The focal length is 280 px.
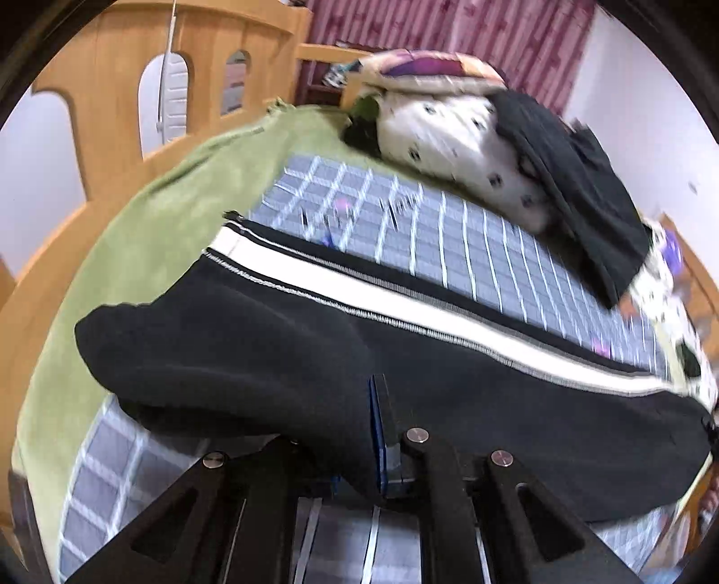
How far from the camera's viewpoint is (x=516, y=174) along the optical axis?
0.434 meters

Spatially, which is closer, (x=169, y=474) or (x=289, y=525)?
(x=289, y=525)

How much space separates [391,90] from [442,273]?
46.1 centimetres

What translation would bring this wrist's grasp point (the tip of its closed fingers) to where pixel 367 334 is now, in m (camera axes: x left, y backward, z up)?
(-0.009, -0.053, 0.020)

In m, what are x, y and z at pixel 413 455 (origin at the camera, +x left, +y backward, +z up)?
(-0.017, -0.071, -0.041)

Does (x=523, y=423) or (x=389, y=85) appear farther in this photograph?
(x=389, y=85)

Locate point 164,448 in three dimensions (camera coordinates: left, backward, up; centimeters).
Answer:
(12.9, -13.8, -9.2)

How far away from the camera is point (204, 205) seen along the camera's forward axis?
311 millimetres

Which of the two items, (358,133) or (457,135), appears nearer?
(457,135)

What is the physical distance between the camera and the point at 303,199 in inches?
14.16

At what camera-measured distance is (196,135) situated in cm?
36.8

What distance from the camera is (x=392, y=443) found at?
7.3 cm

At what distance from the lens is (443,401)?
0.165 m

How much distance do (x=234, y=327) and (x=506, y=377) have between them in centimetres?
20.1

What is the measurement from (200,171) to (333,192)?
22.6 cm

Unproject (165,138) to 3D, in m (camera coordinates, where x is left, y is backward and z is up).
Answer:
(0.907, -0.891, 0.834)

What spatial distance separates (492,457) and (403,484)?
27mm

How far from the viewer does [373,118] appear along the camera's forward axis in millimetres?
497

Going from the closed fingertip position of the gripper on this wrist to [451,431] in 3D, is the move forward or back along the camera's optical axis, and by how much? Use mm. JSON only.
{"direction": "forward", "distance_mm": 21}

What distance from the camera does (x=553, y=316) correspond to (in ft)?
1.115

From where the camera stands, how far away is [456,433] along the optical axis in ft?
0.497

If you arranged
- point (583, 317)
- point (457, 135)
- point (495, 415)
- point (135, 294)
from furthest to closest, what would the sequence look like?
point (457, 135) > point (583, 317) > point (135, 294) > point (495, 415)

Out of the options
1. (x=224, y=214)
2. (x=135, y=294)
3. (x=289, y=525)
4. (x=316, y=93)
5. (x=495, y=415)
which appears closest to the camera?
(x=289, y=525)

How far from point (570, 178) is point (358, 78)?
54.2 cm

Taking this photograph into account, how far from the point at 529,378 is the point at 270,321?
215mm

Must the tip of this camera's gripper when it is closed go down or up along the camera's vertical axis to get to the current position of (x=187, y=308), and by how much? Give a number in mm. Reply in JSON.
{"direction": "up", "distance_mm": 37}

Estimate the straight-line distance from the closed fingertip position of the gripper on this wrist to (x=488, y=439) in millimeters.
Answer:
103
